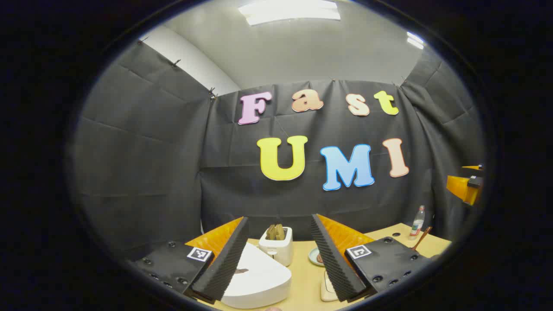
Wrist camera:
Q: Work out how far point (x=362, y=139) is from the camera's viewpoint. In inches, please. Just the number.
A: 31.0
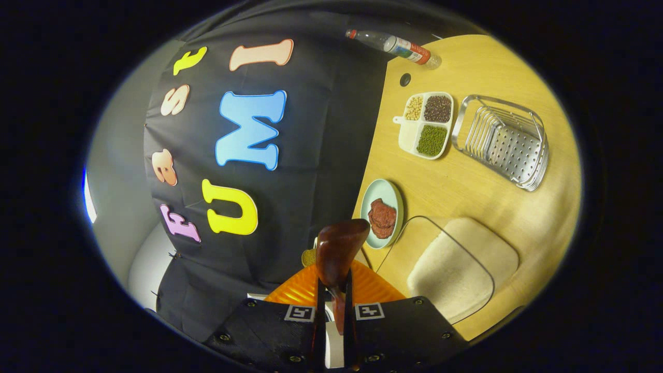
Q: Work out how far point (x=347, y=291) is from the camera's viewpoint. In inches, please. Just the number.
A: 3.3
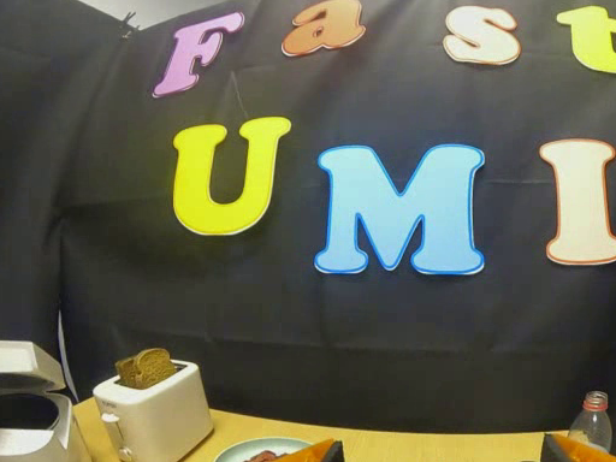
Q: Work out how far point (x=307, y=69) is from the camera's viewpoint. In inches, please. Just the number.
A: 35.3
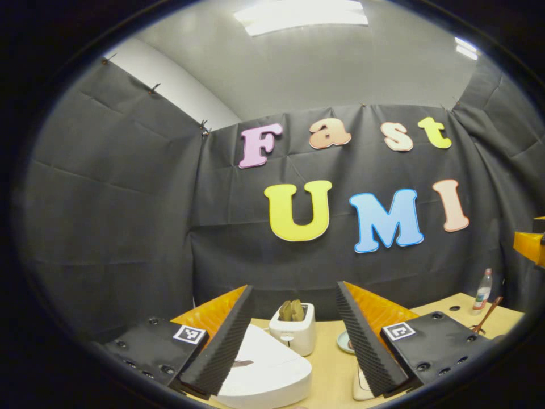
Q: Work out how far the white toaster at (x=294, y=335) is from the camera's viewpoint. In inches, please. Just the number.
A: 16.5
